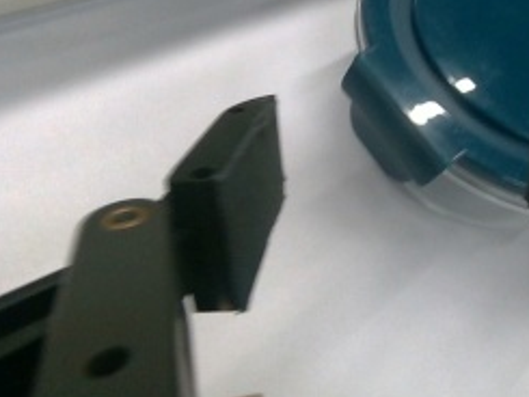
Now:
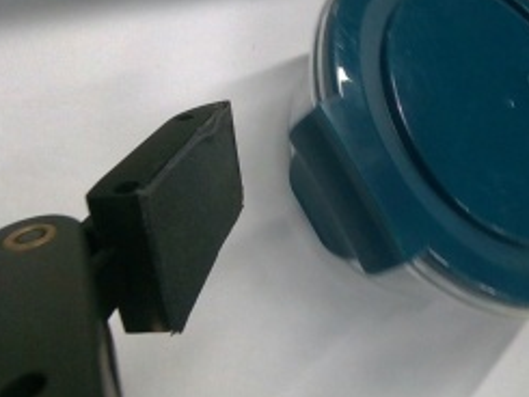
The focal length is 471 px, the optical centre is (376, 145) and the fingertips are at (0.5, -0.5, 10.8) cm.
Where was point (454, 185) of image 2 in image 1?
[489, 104]
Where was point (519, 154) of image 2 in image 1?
out of view
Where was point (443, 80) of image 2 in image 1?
[471, 22]
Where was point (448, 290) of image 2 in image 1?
[495, 194]
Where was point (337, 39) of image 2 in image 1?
[369, 7]
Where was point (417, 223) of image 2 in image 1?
[454, 135]
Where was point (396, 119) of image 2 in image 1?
[426, 57]
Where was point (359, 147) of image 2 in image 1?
[393, 80]
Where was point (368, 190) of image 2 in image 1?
[404, 114]
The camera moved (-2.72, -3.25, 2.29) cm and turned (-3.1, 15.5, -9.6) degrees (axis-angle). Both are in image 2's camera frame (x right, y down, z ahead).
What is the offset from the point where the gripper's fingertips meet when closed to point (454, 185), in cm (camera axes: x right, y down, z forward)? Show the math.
In image 1: (489, 104)
Lens distortion: small
Corrected for the turn = (489, 104) rotated by (3.1, -15.5, 9.6) degrees = (367, 88)
Parallax in y = 88 − 185 = -97 px
Pixels from centre = 88 − 145 = -57 px
Depth = (focal length × move down − pixels from centre × move ahead) / parallax = (471 × (-3.25) − (-57) × 2.29) / (-97) = (-1530.75 − (-130.53)) / (-97) = -1400.22 / (-97) = 14.4 cm
Right of the camera = (x − centre x) × depth / focal length = (454 − 376) × 14.4 / 471 = 2.4 cm
Down from the camera = (y − centre y) × depth / focal length = (185 − 145) × 14.4 / 471 = 1.2 cm
Offset = (right, down, depth) − fingertips = (2.4, 1.2, 14.4) − (0.5, -0.5, 10.8) = (1.9, 1.7, 3.6) cm
If I closed now, would that point be between the fingertips? no
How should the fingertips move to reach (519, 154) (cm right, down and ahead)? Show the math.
In image 1: out of view, so can't triangulate
Estimated depth ≈ 16.7 cm
Right of the camera = (x − centre x) × depth / focal length = (519 − 376) × 16.7 / 471 = 5.1 cm
Down from the camera = (y − centre y) × depth / focal length = (154 − 145) × 16.7 / 471 = 0.3 cm
Offset = (right, down, depth) − fingertips = (5.1, 0.3, 16.7) − (0.5, -0.5, 10.8) = (4.6, 0.8, 5.9) cm
If I closed now, would that point be between the fingertips? no
